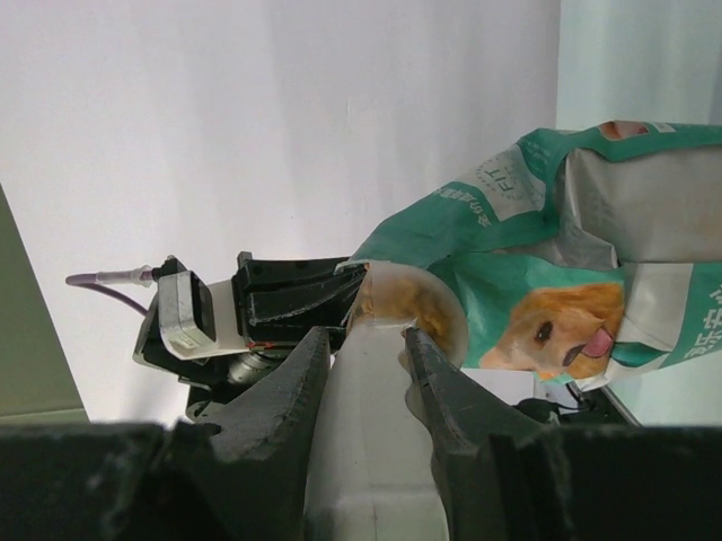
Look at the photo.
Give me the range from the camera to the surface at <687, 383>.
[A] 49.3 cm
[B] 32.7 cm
A
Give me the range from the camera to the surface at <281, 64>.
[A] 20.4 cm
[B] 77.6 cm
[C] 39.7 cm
B
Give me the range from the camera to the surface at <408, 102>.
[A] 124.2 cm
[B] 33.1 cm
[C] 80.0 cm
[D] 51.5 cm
C
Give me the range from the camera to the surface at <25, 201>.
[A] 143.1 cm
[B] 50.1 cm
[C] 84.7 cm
C
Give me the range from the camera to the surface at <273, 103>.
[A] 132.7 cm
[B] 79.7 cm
B
